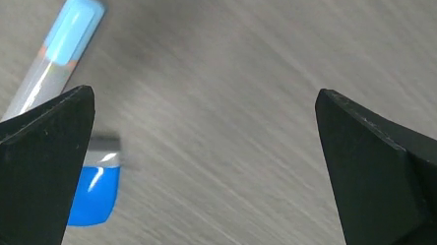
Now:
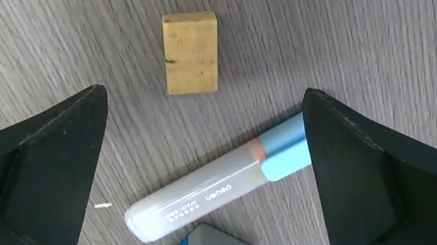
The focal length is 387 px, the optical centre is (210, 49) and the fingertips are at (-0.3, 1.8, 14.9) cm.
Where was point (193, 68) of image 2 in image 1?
out of view
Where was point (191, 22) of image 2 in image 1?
out of view
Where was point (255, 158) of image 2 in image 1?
[42, 56]
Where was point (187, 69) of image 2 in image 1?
out of view
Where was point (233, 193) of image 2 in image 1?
[46, 92]
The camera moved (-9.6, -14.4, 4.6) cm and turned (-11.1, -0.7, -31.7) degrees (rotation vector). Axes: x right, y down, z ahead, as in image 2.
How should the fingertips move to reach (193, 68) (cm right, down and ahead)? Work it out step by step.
In image 1: out of view, so can't triangulate
Depth by eye: about 16.0 cm
Right of the camera = (x - centre x) * depth / focal length = (193 - 210) * 16.0 / 387 = -0.7 cm
Down from the camera = (y - centre y) * depth / focal length = (68 - 49) * 16.0 / 387 = 0.8 cm
Offset = (right, down, depth) - fingertips = (-0.7, 0.8, 16.0) - (-0.3, 1.8, 14.9) = (-0.4, -1.0, 1.1) cm
If I closed now, would that point be between the fingertips? maybe
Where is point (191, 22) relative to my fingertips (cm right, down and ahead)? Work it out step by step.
In image 1: out of view, so can't triangulate
Depth by eye: about 15.3 cm
Right of the camera = (x - centre x) * depth / focal length = (191 - 210) * 15.3 / 387 = -0.8 cm
Down from the camera = (y - centre y) * depth / focal length = (22 - 49) * 15.3 / 387 = -1.1 cm
Offset = (right, down, depth) - fingertips = (-0.8, -1.1, 15.3) - (-0.3, 1.8, 14.9) = (-0.5, -2.9, 0.4) cm
If I closed now, would that point be between the fingertips? no
